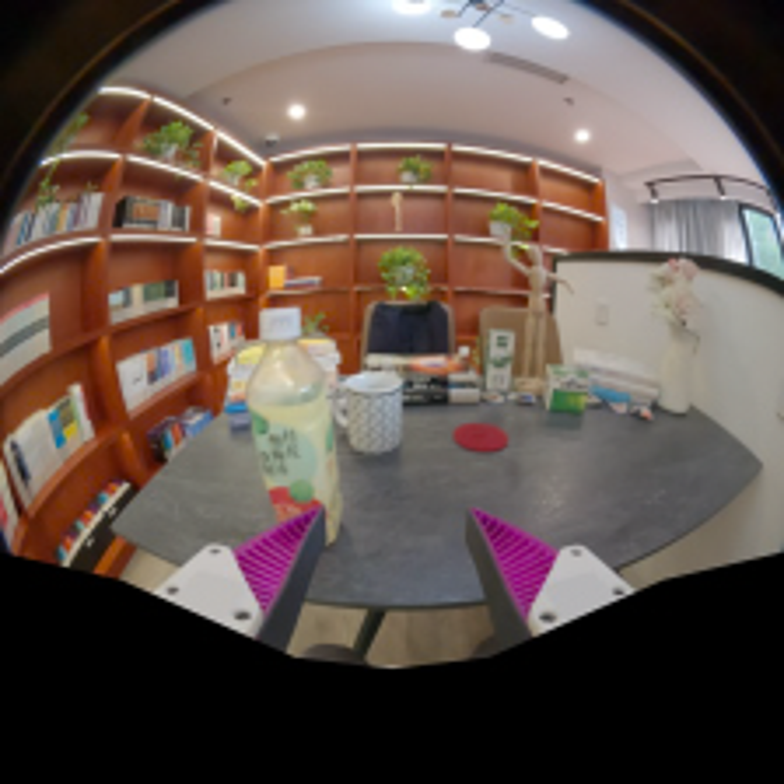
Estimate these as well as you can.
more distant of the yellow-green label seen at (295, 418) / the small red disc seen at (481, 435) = The small red disc.
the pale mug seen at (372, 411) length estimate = 11.6 centimeters.
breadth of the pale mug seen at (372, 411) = 7.6 centimeters.
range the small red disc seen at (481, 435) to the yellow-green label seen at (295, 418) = 33.2 centimeters.
